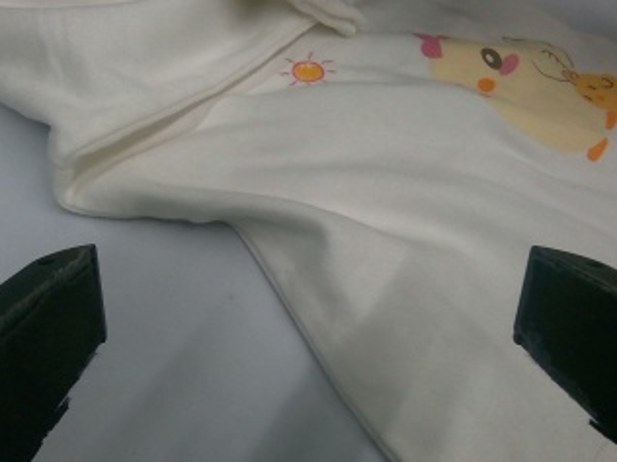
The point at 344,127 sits 7.1 inches from the camera.
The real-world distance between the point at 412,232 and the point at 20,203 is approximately 5.6 inches.
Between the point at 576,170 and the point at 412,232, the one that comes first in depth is the point at 412,232.
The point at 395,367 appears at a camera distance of 5.4 inches.
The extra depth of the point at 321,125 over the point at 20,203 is 1.5 inches.
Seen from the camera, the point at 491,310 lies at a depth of 6.1 inches.
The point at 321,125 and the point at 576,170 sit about 4.8 inches from each other.
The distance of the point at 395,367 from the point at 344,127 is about 3.8 inches.
